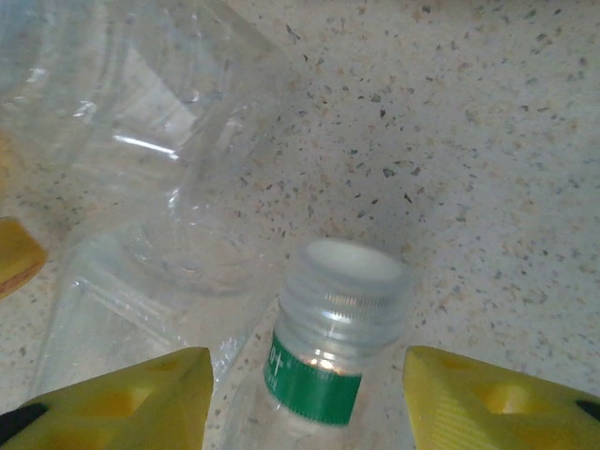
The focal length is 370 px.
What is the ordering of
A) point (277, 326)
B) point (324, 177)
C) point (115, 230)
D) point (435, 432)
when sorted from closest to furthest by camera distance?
point (435, 432) < point (277, 326) < point (324, 177) < point (115, 230)

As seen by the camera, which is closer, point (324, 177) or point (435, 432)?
point (435, 432)

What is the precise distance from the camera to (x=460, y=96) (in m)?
0.12

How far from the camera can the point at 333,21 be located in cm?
12.5

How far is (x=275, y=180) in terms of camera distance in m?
0.14

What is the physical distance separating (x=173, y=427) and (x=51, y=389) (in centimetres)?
16.8

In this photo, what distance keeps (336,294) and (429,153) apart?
0.207 feet

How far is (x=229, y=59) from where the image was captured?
0.13 m

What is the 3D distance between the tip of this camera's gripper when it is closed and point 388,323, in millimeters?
28

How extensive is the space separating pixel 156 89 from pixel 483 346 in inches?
6.41

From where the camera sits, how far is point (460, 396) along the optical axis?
0.212 ft

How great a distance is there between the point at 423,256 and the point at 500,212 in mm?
31

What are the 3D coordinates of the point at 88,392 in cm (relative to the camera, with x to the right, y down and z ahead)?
(-3.9, 3.0, 6.7)

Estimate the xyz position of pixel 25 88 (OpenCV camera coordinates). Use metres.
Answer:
(-0.113, -0.058, 0.149)

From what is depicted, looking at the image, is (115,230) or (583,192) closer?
(583,192)

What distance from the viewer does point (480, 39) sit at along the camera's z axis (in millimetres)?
119

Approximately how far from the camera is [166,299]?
0.536 ft

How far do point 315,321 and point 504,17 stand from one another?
0.371 feet

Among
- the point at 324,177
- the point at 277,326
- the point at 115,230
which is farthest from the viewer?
the point at 115,230

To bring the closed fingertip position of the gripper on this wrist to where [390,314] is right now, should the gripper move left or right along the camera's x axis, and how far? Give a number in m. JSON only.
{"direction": "right", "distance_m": 0.024}

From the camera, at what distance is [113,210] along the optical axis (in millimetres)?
157

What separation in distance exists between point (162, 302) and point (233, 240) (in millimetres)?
47

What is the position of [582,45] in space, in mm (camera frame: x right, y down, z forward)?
(89, -58, 115)

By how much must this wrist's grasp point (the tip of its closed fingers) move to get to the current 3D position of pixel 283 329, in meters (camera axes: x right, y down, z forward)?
(-0.007, -0.004, 0.020)

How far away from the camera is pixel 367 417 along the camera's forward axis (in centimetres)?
16.2

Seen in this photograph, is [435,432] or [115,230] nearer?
[435,432]

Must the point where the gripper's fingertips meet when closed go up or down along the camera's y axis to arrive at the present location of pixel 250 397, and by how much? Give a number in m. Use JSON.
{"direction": "down", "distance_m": 0.043}
